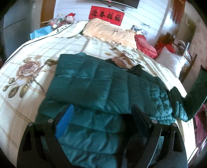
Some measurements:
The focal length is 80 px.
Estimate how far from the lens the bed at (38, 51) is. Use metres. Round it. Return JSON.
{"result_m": 0.33}
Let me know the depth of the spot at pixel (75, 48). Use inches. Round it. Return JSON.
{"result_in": 16}
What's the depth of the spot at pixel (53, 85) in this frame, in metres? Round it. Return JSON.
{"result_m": 0.17}
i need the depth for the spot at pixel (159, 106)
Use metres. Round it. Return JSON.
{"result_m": 0.20}
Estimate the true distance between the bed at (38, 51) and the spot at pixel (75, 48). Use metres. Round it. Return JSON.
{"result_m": 0.24}
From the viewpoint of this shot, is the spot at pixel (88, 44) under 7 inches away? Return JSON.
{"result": false}
